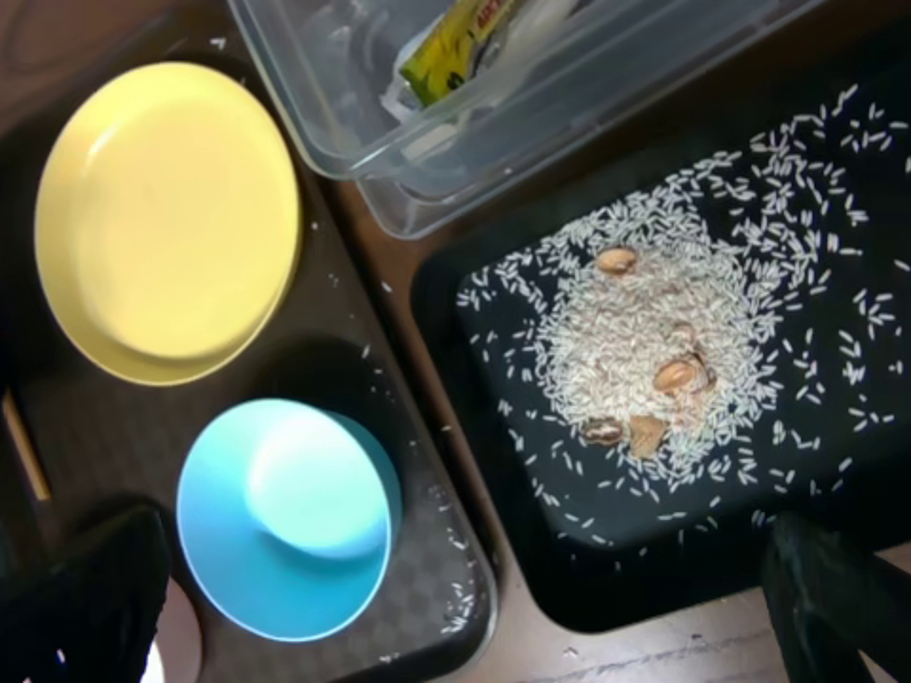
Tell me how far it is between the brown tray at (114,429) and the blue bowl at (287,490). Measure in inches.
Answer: They're about 5.1 inches apart.
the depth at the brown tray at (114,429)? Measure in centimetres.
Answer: 38.6 centimetres or so.
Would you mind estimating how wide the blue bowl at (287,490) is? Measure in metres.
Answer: roughly 0.118 metres
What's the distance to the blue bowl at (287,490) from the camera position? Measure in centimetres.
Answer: 34.9 centimetres or so.
